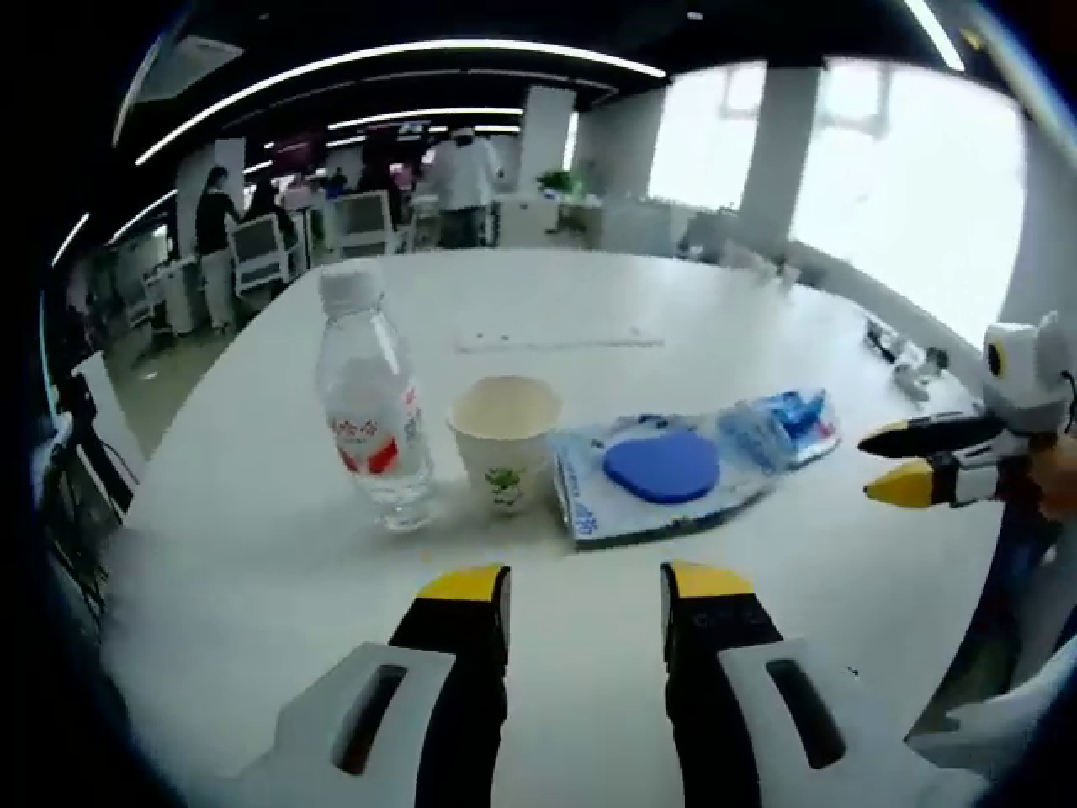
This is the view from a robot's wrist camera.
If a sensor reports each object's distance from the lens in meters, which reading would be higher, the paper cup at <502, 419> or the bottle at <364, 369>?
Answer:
the paper cup
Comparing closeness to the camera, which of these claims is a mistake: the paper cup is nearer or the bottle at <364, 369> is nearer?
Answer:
the paper cup is nearer
